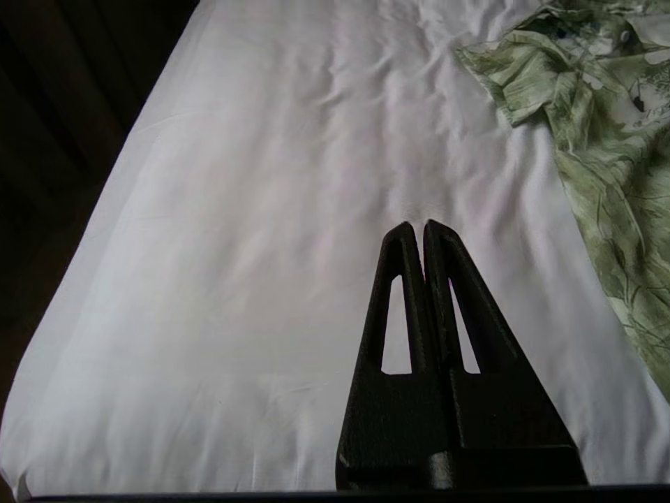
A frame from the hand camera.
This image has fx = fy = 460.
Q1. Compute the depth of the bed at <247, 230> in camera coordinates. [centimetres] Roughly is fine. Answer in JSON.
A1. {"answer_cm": 41}

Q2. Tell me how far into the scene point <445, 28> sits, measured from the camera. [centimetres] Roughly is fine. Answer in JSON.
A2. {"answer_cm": 65}

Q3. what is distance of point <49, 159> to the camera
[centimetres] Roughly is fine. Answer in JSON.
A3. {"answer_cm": 139}

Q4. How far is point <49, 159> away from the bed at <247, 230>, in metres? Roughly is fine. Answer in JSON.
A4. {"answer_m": 1.26}

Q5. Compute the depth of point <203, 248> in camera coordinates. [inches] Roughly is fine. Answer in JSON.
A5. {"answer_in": 15}

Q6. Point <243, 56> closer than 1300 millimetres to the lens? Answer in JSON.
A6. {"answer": true}

